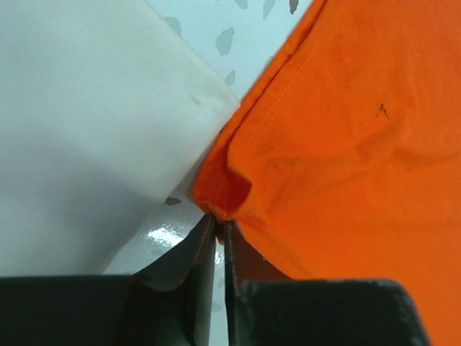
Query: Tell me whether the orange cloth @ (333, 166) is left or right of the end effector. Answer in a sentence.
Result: Relative to the end effector, the orange cloth falls on the right.
